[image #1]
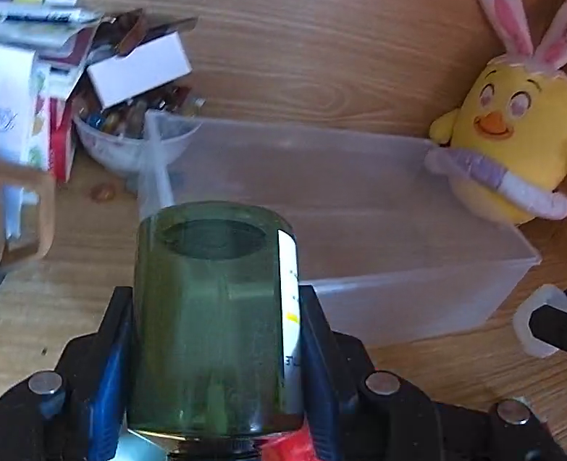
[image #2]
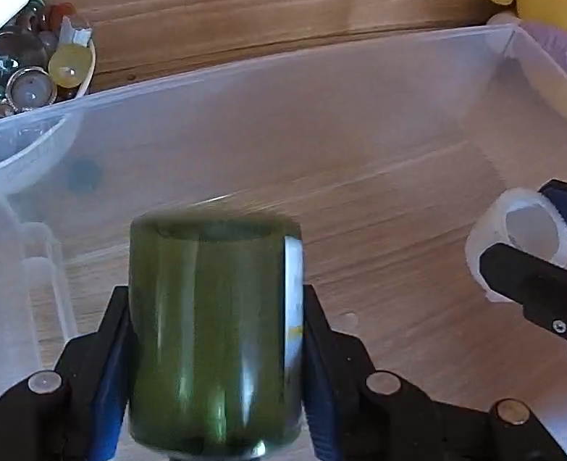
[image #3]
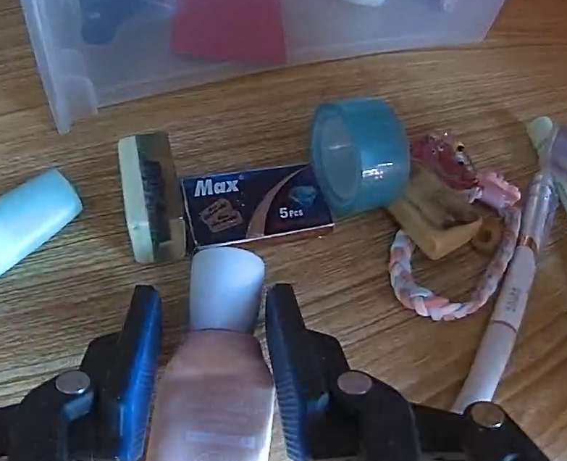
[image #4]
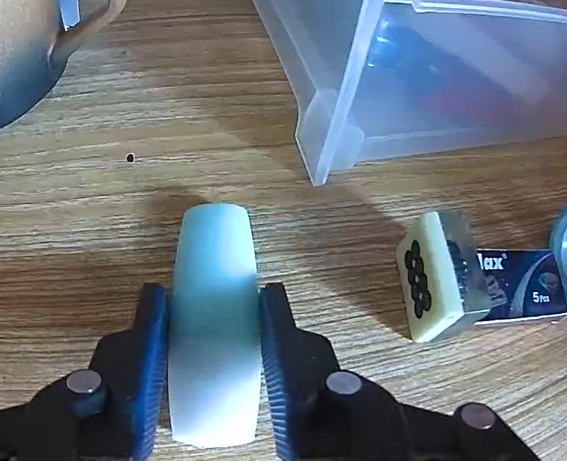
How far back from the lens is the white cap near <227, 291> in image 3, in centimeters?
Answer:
The camera sees the white cap near <227, 291> in image 3 at a depth of 11.7 centimeters.
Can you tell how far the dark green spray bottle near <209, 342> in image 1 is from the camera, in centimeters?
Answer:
The dark green spray bottle near <209, 342> in image 1 has a depth from the camera of 8.8 centimeters.
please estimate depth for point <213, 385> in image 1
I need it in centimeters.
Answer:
Point <213, 385> in image 1 lies at roughly 8.4 centimeters from the camera.
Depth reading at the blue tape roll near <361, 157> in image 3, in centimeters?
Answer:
In camera coordinates, the blue tape roll near <361, 157> in image 3 has a depth of 13.1 centimeters.
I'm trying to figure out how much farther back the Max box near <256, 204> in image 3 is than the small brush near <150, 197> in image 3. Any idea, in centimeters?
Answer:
With the small brush near <150, 197> in image 3 set to zero depth, the Max box near <256, 204> in image 3 sits at 2.4 centimeters.
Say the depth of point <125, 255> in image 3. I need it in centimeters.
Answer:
Point <125, 255> in image 3 sits 13.8 centimeters from the camera.
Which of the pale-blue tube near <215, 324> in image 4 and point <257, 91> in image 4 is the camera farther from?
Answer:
Ranking the pale-blue tube near <215, 324> in image 4 and point <257, 91> in image 4 by depth, the farther comes out as point <257, 91> in image 4.
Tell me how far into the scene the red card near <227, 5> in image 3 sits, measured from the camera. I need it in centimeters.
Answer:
In camera coordinates, the red card near <227, 5> in image 3 has a depth of 14.8 centimeters.
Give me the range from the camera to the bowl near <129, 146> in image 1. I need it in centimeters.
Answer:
Seen from the camera, the bowl near <129, 146> in image 1 lies at a depth of 32.1 centimeters.
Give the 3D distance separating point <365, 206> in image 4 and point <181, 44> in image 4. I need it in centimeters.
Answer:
Going straight from point <365, 206> in image 4 to point <181, 44> in image 4 covers 11.6 centimeters.
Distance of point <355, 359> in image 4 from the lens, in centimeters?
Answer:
The z-distance from the camera to point <355, 359> in image 4 is 13.0 centimeters.
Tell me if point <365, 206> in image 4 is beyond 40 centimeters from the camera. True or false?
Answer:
false
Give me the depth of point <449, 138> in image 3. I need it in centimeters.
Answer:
In camera coordinates, point <449, 138> in image 3 has a depth of 19.1 centimeters.
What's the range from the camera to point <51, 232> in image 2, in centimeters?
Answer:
Along the camera's viewing axis, point <51, 232> in image 2 is 17.1 centimeters out.
